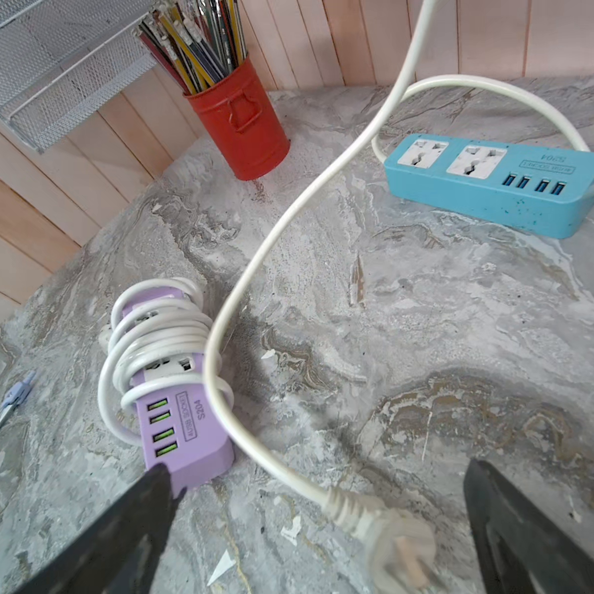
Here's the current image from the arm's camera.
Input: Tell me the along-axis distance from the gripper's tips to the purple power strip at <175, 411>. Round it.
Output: 10 cm
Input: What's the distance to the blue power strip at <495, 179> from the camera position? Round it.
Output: 25 cm
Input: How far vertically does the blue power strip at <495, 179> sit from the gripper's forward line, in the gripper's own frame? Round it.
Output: up 5 cm
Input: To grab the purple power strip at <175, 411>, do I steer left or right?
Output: left
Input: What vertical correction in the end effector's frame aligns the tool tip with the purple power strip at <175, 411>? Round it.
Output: down 8 cm
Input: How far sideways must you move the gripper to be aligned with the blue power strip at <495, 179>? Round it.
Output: right 13 cm
